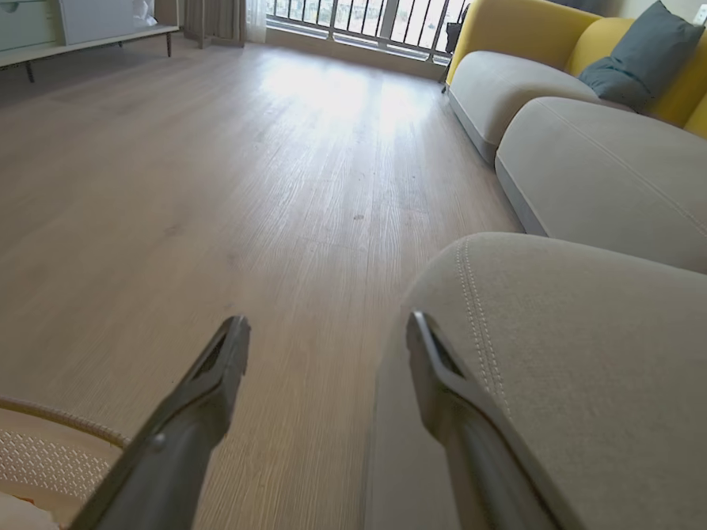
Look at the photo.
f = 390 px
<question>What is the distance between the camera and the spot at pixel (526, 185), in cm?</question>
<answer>119.4 cm.</answer>
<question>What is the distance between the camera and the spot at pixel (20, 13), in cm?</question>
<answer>115.8 cm.</answer>
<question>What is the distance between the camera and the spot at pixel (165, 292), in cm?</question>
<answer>71.4 cm.</answer>
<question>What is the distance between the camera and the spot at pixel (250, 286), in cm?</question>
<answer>78.3 cm.</answer>
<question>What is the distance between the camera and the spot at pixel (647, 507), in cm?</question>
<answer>19.8 cm.</answer>
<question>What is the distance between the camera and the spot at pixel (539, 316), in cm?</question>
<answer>31.6 cm.</answer>
